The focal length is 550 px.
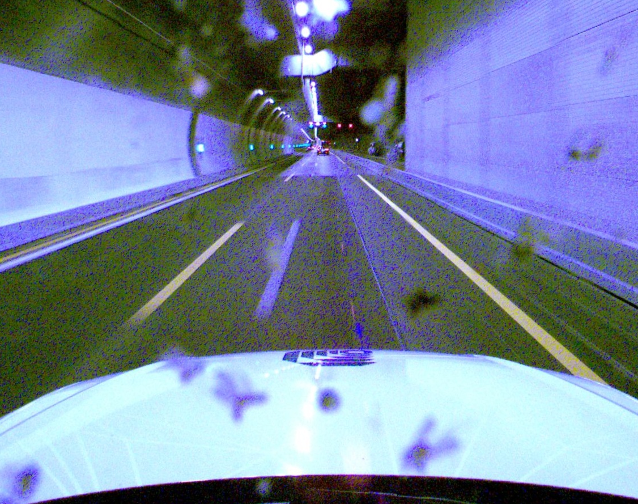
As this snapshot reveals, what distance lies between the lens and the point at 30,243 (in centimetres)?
871

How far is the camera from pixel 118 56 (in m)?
14.2

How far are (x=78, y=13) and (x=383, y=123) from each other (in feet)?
209

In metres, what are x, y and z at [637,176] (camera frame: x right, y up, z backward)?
(3.75, 0.89, -6.42)

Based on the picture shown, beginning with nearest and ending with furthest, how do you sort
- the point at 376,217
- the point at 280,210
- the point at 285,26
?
the point at 376,217, the point at 280,210, the point at 285,26

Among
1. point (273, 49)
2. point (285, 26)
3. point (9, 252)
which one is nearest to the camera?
point (9, 252)

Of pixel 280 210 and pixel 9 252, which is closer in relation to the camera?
pixel 9 252

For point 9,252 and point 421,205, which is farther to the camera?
point 421,205

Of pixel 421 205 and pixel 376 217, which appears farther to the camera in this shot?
pixel 421 205

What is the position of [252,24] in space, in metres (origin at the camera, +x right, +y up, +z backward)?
(-2.81, 9.39, -21.79)

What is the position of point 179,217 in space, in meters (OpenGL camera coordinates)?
(-3.01, 0.77, -12.01)

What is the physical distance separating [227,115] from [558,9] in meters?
26.9

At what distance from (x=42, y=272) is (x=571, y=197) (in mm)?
7431

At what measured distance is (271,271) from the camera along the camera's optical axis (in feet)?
22.5

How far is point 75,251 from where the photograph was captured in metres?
8.36

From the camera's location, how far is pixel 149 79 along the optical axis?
17.4 m

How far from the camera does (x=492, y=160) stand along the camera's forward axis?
1200cm

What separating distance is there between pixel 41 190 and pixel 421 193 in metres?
9.96

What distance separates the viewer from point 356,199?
14.8m

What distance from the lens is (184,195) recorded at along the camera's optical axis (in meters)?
17.2

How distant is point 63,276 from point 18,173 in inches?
211

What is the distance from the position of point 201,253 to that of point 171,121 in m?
15.1

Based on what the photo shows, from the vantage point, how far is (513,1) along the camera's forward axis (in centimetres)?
1009
